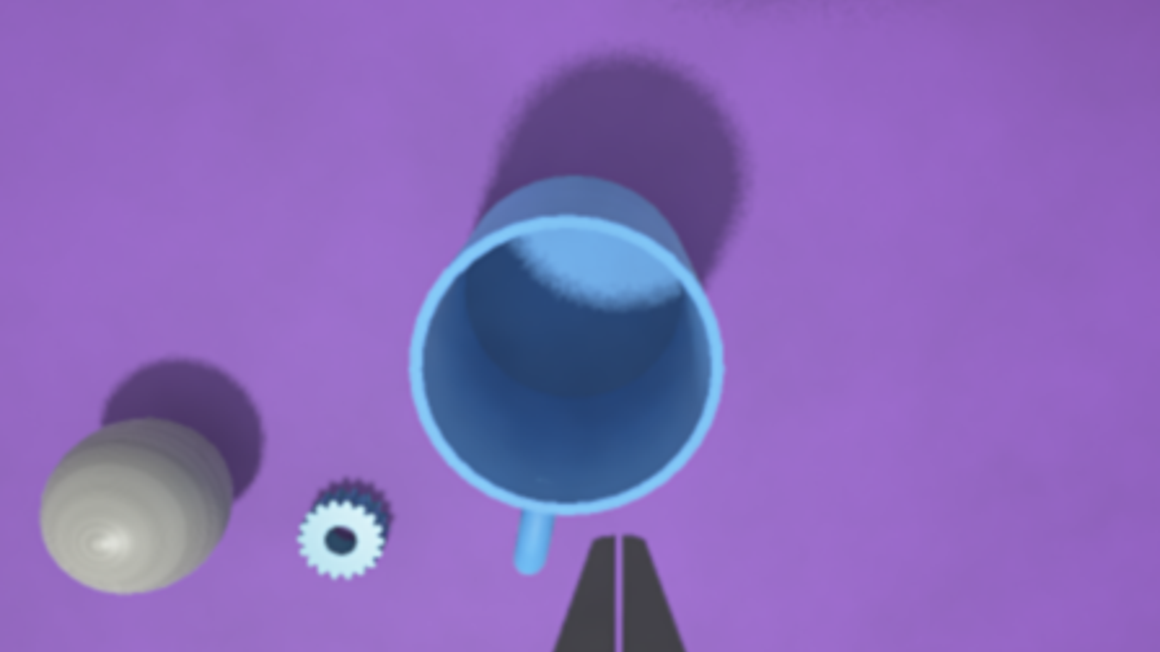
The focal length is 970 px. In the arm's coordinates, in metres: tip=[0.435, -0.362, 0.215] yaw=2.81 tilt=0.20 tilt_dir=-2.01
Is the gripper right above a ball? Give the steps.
Ball: pixel (135, 505)
Where the gripper would land: (605, 265)
Error right in the picture ≈ -0.145 m
Error up in the picture ≈ -0.064 m
Picture right, in the arm's axes = (cos(yaw), sin(yaw)) = (cos(2.81), sin(2.81)) = (-0.946, 0.326)
Picture up, in the arm's axes = (-sin(yaw), cos(yaw)) = (-0.326, -0.946)
Move = error right * picture right + error up * picture up = -0.145 * (-0.946, 0.326) + (-0.064) * (-0.326, -0.946) = (0.158, 0.013) m
Target = tip + move = (0.435, -0.362) + (0.158, 0.013) = (0.593, -0.349) m
Length of the move = sqrt(0.158^2 + 0.013^2) = 0.159 m
Lined up (within 0.02 m)? 0.159 >= 0.02, so no
